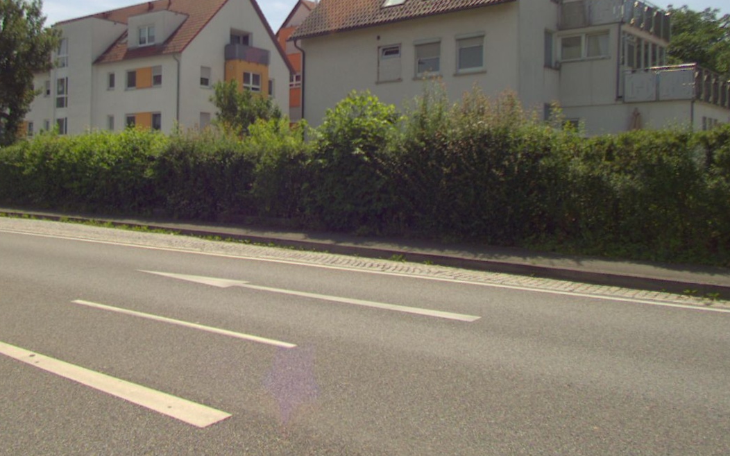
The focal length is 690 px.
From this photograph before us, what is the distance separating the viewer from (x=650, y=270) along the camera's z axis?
931 centimetres

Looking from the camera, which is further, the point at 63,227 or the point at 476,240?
the point at 63,227

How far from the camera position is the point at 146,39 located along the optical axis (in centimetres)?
4190

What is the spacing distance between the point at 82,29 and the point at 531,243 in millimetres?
40758

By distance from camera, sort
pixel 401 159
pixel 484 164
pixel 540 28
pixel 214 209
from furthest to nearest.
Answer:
pixel 540 28, pixel 214 209, pixel 401 159, pixel 484 164

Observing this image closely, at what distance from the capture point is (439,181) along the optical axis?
12.1 metres

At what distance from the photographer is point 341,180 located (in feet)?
44.2

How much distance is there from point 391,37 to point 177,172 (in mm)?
14991

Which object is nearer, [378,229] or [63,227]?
[378,229]

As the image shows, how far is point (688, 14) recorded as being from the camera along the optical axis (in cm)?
5253

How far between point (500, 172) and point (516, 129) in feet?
2.44

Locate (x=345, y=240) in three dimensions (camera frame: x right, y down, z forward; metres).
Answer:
(-0.36, 0.21, 12.63)

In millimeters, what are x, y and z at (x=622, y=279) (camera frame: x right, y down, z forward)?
(2991, 560, 9055)

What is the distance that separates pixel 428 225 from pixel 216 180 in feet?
19.5

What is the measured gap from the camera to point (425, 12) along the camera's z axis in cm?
2764

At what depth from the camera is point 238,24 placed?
144 ft

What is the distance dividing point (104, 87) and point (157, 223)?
1202 inches

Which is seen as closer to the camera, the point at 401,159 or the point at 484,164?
the point at 484,164

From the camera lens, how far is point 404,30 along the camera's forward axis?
28.8m

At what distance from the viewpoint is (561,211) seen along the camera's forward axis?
36.5 ft

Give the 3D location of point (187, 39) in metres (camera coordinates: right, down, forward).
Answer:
(-10.59, -11.02, 40.01)

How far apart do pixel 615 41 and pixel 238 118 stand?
48.6ft

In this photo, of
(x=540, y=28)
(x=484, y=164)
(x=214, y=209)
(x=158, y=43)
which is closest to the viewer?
(x=484, y=164)
